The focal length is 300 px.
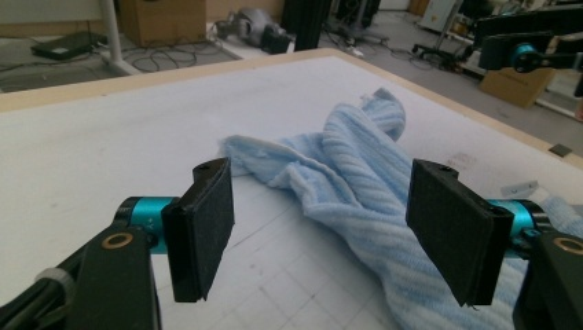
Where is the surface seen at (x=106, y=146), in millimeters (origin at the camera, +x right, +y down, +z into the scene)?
(-150, -14, 241)

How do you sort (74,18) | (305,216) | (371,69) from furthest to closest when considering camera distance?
(74,18)
(371,69)
(305,216)

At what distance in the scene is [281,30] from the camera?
231.8cm

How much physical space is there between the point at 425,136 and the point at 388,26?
4399mm

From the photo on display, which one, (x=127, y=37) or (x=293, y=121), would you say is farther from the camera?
(x=127, y=37)

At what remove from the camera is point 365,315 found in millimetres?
165

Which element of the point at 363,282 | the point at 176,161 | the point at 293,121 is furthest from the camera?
the point at 293,121

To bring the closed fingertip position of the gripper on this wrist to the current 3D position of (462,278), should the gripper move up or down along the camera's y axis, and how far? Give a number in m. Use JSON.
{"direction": "down", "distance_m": 0.022}

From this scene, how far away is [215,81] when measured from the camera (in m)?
0.372

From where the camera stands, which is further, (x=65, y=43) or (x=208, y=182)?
(x=65, y=43)

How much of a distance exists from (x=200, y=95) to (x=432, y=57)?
353.1cm

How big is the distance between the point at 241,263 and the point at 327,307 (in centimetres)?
5.6

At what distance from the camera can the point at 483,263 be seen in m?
0.069

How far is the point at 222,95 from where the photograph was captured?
347 mm

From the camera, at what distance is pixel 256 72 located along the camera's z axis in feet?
1.379

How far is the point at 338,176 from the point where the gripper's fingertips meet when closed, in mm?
110

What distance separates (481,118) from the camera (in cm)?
47.7

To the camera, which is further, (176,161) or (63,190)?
(176,161)

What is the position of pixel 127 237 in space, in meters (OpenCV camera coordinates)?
(-0.036, 0.016, 0.065)

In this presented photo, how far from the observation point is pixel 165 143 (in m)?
0.258

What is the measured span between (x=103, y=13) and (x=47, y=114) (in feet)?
5.304

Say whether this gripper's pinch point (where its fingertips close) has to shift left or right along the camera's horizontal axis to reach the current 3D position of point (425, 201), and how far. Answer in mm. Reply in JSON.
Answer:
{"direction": "right", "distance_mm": 33}

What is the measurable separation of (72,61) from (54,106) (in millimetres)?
1842

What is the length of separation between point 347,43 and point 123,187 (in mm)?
3187

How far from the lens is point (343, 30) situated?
325.3 cm

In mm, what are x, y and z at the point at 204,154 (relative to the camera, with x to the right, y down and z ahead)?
(-74, -8, 255)

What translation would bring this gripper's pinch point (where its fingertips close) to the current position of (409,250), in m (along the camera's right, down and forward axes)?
(0.056, 0.042, 0.054)
